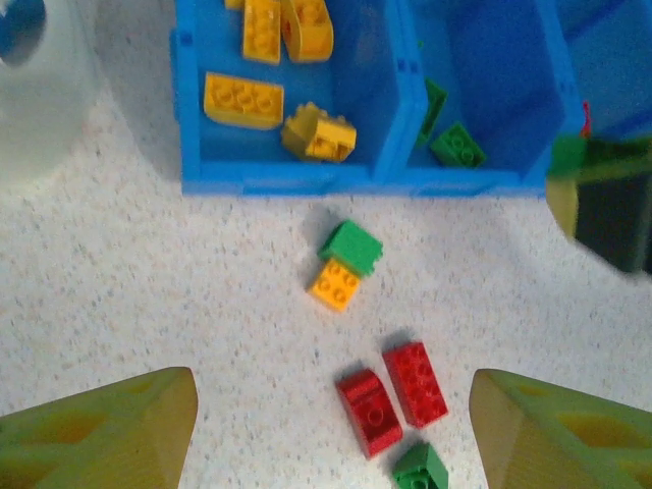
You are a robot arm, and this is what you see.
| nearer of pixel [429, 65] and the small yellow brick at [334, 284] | small yellow brick at [334, 284] |
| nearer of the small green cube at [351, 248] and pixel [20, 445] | pixel [20, 445] |
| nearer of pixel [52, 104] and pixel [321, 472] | pixel [52, 104] |
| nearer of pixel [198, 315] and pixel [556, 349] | pixel [198, 315] |
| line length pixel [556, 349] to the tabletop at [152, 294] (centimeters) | 38.9 |
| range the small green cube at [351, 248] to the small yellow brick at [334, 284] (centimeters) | 3.3 |
